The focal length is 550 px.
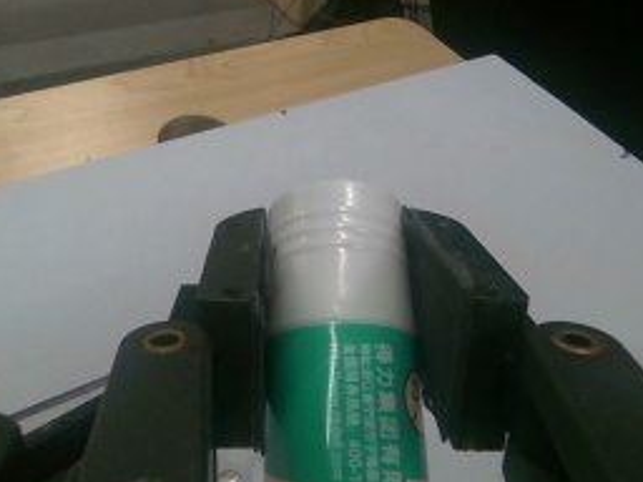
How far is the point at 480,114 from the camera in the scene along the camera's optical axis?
0.383 metres

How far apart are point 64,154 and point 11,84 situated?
1262 mm

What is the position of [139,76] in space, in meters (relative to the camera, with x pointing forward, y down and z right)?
(0.377, -0.116, -0.129)

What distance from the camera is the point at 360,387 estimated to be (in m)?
0.083

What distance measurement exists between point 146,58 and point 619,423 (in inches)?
64.59

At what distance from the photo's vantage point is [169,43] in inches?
62.36

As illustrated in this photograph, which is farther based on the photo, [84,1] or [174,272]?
[84,1]

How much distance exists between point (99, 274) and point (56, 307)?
2.4cm

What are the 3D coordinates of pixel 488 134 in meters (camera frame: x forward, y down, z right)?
(0.370, -0.070, 0.109)

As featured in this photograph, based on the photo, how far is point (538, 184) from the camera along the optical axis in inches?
13.54

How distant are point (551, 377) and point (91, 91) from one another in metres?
0.361

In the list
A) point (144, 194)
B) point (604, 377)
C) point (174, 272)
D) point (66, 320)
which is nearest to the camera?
point (604, 377)

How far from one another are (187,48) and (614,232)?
1.478 metres

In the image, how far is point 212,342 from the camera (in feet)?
0.252

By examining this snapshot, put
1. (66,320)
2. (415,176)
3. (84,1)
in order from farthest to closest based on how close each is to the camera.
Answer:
1. (84,1)
2. (415,176)
3. (66,320)

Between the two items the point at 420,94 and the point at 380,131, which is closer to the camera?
the point at 380,131

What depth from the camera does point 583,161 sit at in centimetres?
36.8

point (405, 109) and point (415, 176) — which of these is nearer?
point (415, 176)

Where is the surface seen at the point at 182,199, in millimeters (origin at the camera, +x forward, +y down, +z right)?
(281, -22, -73)

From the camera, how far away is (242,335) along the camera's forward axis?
7.7cm

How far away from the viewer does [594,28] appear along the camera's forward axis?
3.135 feet

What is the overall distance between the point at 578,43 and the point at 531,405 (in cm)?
106.8

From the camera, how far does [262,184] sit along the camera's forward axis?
300 mm
